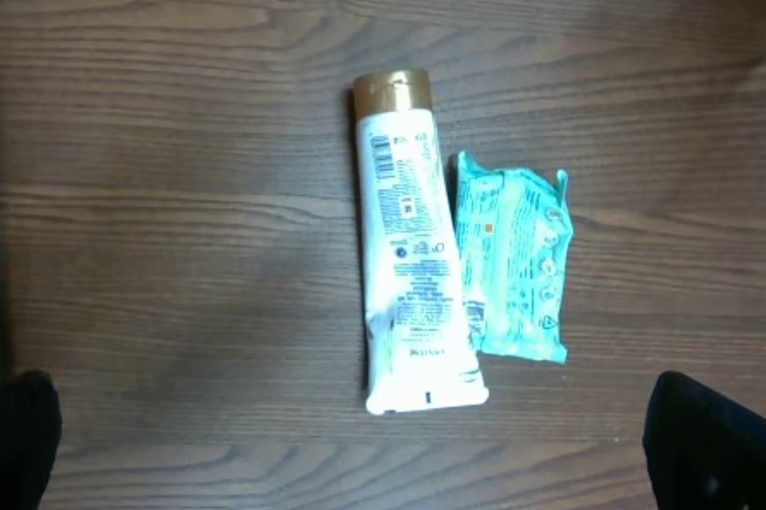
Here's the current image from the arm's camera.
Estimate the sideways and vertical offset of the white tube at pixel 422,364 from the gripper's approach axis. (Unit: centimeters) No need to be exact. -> right by 5 / down by 16
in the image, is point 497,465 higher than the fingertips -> no
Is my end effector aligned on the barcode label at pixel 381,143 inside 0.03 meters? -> no
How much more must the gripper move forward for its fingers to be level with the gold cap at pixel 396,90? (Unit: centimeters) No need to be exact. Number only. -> 26
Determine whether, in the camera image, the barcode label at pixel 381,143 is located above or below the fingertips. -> above
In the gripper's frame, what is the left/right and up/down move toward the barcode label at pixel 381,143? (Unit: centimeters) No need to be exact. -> right by 2 / down by 4
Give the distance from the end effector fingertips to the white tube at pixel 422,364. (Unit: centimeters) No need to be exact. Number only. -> 26
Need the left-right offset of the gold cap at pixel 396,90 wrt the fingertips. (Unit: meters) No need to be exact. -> right by 0.03
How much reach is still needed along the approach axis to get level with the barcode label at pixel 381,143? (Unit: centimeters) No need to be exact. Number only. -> 24
